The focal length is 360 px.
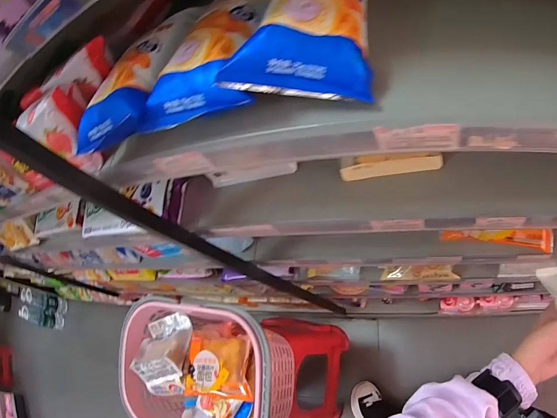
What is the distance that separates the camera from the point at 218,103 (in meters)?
0.262

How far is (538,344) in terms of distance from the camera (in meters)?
0.289

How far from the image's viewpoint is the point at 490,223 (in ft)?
1.106

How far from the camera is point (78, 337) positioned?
6.987 feet

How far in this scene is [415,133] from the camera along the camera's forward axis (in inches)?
8.62

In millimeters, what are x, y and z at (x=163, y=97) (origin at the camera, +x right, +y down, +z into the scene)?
(-101, -91, 278)

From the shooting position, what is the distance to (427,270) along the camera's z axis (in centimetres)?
64.3

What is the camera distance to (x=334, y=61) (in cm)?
23.0

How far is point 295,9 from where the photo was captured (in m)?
0.226

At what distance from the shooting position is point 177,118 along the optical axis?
0.916 feet
